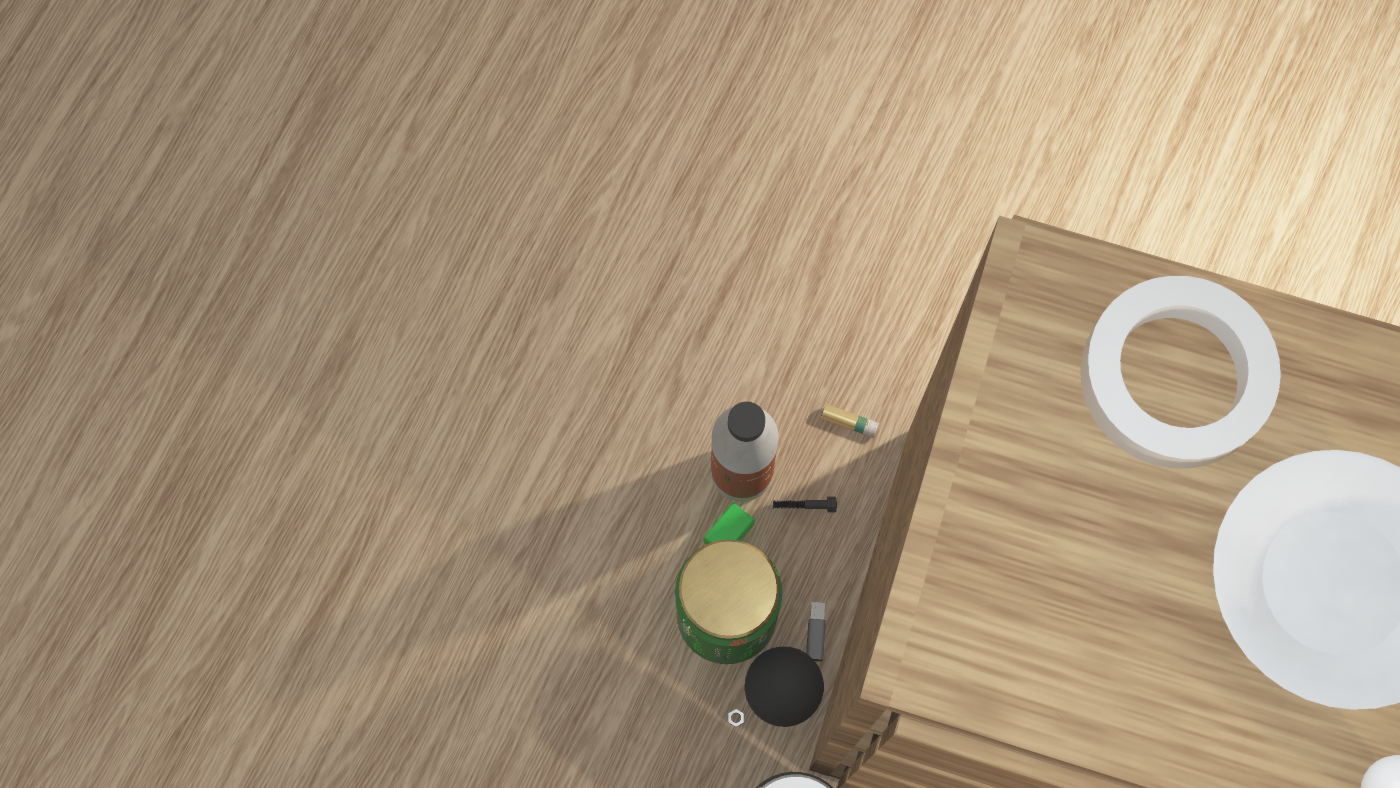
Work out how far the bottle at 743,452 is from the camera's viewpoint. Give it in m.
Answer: 1.5
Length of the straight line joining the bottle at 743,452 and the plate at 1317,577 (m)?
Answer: 0.5
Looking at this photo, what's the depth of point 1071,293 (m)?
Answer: 1.1
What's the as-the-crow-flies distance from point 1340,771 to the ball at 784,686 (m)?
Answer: 0.6
